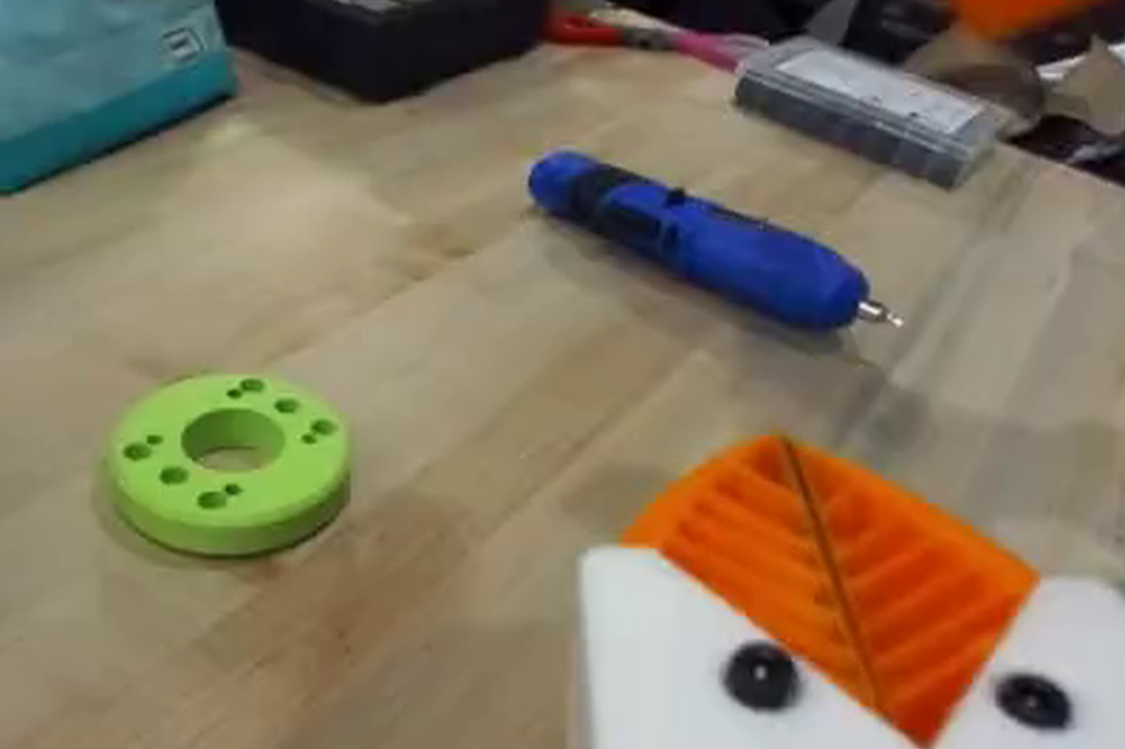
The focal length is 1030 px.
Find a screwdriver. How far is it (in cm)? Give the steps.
Position in the image: (764, 267)
Endpoints: (534, 164), (898, 326)
Size in pixels = √((898 − 534)² + (326 − 164)²) = 398 px
Actual size ≈ 23.0 cm
Distance from the camera = focal length × actual size / size in pixels = 1030 × 23.0 / 398 = 59.5 cm
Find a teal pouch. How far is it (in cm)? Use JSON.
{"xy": [43, 55], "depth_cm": 54.7}
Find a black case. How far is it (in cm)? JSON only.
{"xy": [383, 9], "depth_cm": 68.7}
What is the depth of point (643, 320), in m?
0.547
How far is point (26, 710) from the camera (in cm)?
31.1
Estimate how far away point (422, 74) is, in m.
0.738
